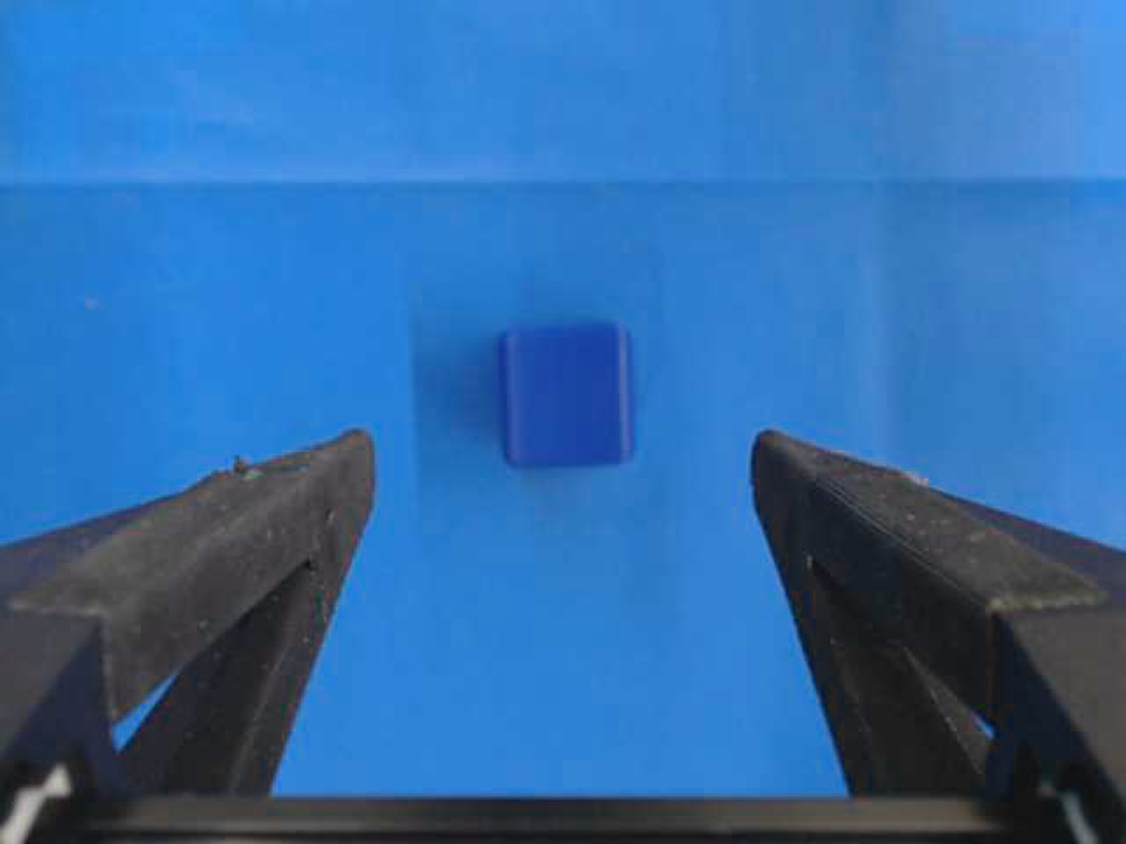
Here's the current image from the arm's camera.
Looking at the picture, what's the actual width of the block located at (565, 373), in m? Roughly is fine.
0.04 m
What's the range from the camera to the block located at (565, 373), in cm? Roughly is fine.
33 cm
